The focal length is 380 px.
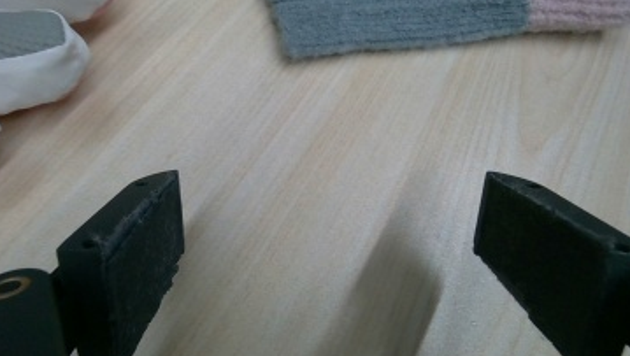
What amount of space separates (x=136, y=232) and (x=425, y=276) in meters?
0.08

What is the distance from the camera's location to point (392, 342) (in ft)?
0.34

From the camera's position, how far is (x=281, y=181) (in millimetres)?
118

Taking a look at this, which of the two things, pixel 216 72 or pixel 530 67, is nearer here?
pixel 216 72

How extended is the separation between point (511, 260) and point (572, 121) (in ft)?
0.30

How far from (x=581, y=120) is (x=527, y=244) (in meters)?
0.10

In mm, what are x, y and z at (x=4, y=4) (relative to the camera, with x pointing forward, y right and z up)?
(98, -85, 47)

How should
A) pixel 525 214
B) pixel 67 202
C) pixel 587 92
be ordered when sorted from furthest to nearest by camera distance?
pixel 587 92, pixel 67 202, pixel 525 214

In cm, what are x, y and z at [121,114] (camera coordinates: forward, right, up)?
(11.6, -6.1, 2.0)

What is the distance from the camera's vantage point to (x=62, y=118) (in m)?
0.11

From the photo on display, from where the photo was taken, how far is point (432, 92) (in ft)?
0.46

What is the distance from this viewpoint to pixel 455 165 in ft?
0.43

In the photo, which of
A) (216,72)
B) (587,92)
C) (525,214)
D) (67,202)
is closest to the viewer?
(525,214)

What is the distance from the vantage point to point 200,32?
0.13m

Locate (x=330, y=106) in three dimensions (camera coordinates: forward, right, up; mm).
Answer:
(131, 5, 25)

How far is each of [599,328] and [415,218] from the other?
0.06 meters

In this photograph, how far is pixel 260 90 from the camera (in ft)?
0.42

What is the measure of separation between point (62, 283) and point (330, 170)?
8.0cm

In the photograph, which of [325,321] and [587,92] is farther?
[587,92]

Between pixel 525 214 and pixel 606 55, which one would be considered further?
pixel 606 55

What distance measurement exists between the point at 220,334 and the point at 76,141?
71mm

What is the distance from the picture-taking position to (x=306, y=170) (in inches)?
4.74

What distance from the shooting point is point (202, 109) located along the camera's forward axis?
0.401 ft
